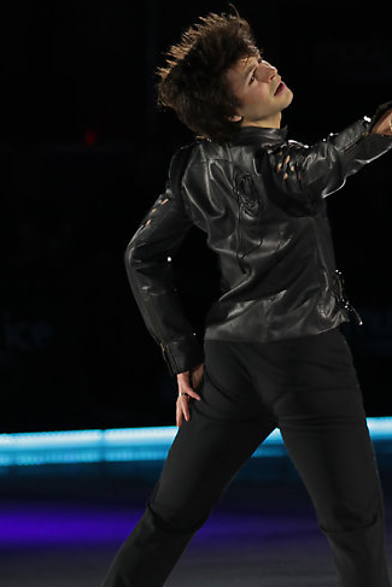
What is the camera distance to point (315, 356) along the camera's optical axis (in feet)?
32.7

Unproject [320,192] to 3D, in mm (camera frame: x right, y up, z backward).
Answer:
(297, 242, -9587)

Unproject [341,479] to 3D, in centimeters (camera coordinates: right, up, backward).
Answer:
(36, -46, -996)

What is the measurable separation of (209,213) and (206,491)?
2.41ft

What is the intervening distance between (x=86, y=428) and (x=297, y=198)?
779 inches

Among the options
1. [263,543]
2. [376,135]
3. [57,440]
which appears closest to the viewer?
[376,135]

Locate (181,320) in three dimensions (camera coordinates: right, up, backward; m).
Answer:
(-0.04, -0.07, -10.49)

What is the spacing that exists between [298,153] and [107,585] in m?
1.42

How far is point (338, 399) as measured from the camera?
32.8ft

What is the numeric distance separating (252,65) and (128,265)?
0.74 m

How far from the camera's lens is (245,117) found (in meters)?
10.0

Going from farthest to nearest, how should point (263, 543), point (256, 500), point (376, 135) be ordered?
point (256, 500) → point (263, 543) → point (376, 135)

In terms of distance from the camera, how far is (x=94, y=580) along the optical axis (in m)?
16.4

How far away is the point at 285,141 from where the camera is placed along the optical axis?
10.2 metres

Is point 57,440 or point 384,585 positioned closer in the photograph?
point 384,585

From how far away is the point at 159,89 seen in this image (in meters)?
10.3

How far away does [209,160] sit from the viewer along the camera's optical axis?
32.9 feet

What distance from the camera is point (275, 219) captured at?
986cm

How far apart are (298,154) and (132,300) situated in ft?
62.9

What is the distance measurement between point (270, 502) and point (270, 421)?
11.3 m

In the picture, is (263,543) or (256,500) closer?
(263,543)

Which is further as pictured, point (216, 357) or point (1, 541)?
point (1, 541)

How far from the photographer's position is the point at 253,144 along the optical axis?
997 centimetres
